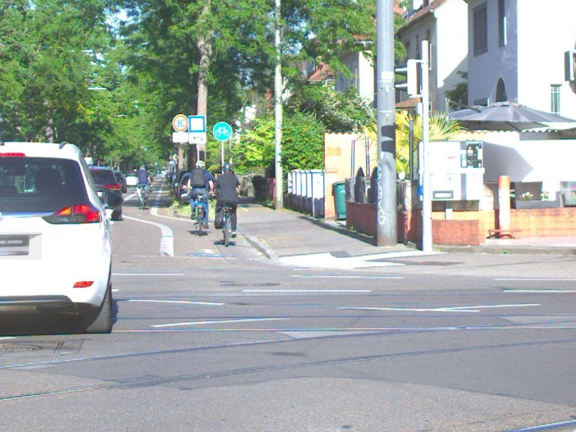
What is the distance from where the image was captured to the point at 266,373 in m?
13.1

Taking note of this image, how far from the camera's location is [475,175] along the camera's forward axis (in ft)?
107

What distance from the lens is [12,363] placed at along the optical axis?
13.9 metres

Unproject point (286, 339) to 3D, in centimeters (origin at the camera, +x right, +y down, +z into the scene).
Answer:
(-1, 104, 1578)

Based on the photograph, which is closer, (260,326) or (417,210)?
(260,326)

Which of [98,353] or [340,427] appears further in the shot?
[98,353]

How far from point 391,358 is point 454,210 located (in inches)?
755

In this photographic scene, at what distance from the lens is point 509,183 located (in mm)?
39820

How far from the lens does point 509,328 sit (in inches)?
661

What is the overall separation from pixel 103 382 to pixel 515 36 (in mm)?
46503

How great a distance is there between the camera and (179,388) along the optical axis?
1222cm

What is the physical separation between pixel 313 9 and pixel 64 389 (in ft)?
181

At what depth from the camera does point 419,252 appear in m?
32.8

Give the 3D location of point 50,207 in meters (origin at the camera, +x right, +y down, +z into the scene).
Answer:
(-1.86, -0.07, 14.58)

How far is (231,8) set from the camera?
62.8 m

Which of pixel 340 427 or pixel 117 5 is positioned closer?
pixel 340 427

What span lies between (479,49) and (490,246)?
4106 centimetres

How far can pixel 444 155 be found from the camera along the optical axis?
31915 mm

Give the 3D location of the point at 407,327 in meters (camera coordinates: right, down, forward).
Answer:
(1.07, 0.99, 16.80)

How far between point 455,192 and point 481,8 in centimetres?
3908

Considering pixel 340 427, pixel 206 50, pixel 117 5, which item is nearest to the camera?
pixel 340 427

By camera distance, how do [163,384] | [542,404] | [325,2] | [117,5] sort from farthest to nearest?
1. [117,5]
2. [325,2]
3. [163,384]
4. [542,404]

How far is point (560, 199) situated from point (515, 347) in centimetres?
1879
